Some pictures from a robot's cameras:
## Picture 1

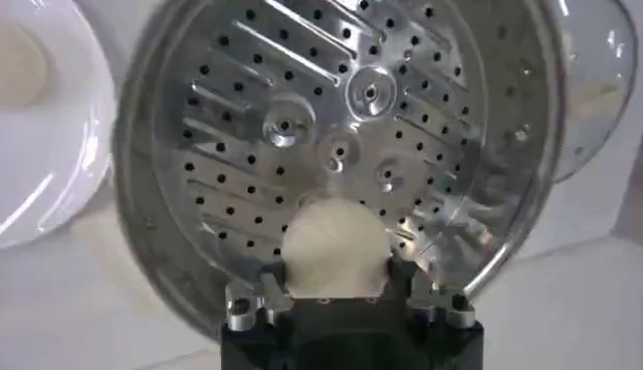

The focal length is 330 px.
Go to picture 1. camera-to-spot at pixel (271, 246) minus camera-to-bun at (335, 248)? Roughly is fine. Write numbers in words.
Three inches.
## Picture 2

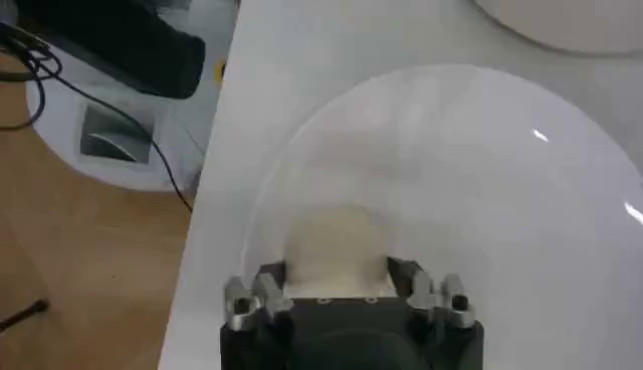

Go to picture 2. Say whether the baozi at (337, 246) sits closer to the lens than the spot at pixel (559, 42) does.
Yes.
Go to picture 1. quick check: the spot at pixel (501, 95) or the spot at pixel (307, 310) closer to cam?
The spot at pixel (307, 310).
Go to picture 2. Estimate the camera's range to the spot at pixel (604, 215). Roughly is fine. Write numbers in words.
Ten inches.
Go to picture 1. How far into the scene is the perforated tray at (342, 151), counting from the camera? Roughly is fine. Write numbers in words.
Eleven inches.
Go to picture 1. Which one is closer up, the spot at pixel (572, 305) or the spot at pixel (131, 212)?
The spot at pixel (131, 212).
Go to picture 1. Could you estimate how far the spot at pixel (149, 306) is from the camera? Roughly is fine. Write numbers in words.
Seventeen inches.
